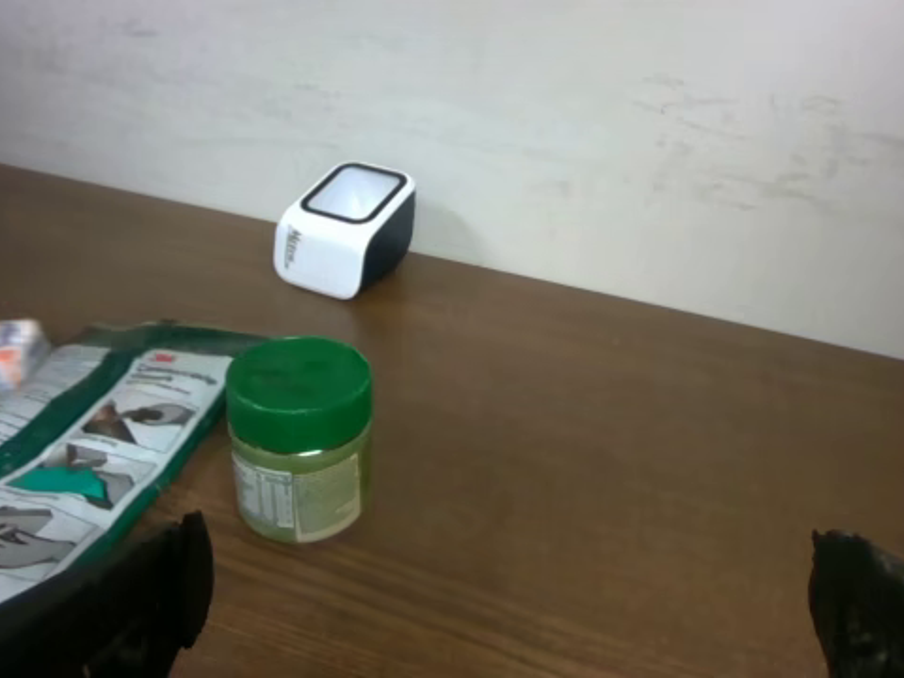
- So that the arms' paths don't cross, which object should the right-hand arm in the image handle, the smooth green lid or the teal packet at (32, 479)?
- The smooth green lid.
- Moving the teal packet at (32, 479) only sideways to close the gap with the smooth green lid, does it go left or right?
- Right.
